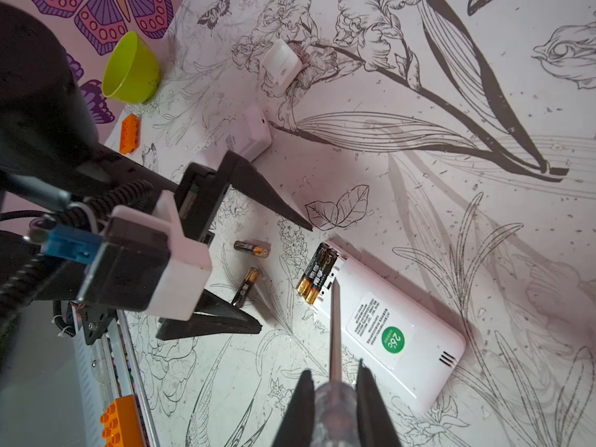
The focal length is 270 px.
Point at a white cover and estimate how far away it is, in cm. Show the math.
Pixel: (285, 66)
Endpoints: (266, 82), (292, 50)
Apparent span = √((292 − 266)² + (82 − 50)²) = 41 px
Physical span ≈ 4.8 cm
Distance from the camera = focal length × physical span / apparent span = 270 × 4.8 / 41 = 31.6 cm
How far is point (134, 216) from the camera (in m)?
0.129
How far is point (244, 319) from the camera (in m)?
0.237
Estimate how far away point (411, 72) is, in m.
0.231
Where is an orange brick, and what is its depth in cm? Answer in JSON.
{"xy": [130, 132], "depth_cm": 47.0}
